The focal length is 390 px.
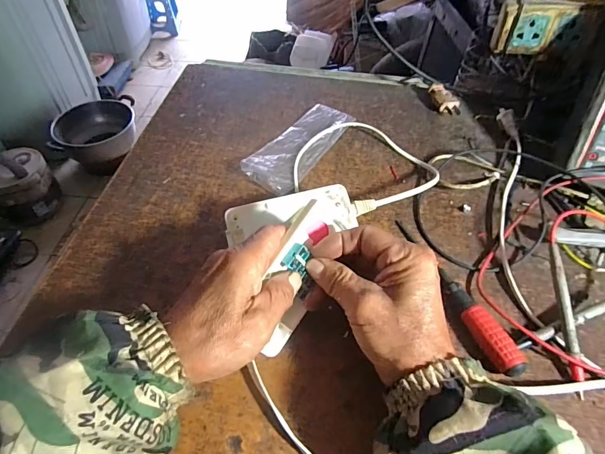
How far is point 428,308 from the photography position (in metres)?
0.270

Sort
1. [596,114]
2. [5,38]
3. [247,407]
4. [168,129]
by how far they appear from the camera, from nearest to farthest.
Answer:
1. [247,407]
2. [596,114]
3. [168,129]
4. [5,38]

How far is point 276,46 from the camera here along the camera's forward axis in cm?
202.7

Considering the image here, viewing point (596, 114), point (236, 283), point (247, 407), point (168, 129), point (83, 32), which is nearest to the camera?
point (236, 283)

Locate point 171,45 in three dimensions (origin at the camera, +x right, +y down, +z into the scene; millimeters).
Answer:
(-829, -1138, 2392)

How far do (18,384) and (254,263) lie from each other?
15.1 centimetres

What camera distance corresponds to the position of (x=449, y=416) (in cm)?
22.5

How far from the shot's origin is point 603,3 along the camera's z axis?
47.0cm

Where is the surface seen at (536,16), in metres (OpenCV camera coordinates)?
(0.265, -0.240, 0.475)

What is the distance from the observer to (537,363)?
340 mm

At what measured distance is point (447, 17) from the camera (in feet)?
3.224

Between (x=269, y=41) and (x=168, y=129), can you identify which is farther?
(x=269, y=41)

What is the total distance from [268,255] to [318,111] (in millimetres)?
316

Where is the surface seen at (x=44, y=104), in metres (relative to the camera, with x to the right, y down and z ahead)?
(-1.011, -0.481, 1.446)

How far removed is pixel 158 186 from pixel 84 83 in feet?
5.257

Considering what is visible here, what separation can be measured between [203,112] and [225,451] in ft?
1.365

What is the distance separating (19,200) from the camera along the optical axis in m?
1.254

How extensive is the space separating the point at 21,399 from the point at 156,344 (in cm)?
7.4

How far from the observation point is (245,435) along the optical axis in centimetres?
28.1

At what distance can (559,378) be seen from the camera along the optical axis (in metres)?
0.334

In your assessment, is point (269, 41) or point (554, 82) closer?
point (554, 82)

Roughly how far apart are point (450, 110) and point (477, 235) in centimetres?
21.4
